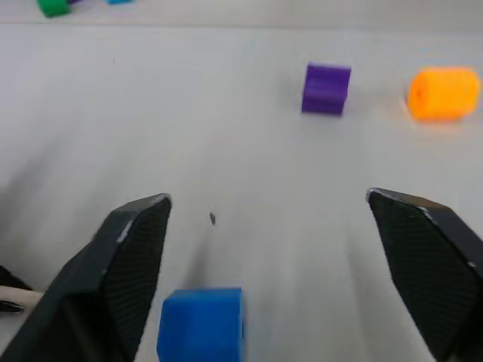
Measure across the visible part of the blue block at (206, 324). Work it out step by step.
Actual size ≈ 3.1 cm
Edges: (159, 324), (244, 324)
Size in pixels = 244 - 159 = 85 px
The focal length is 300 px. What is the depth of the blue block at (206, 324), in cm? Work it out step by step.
Distance = focal length × actual size / size in pixels = 300 × 3.1 / 85 = 10.9 cm
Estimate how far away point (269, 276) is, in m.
0.13
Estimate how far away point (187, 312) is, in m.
0.11
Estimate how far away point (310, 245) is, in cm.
14.1
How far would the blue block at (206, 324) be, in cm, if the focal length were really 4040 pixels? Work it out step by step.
Distance = focal length × actual size / size in pixels = 4040 × 3.1 / 85 = 147.3 cm
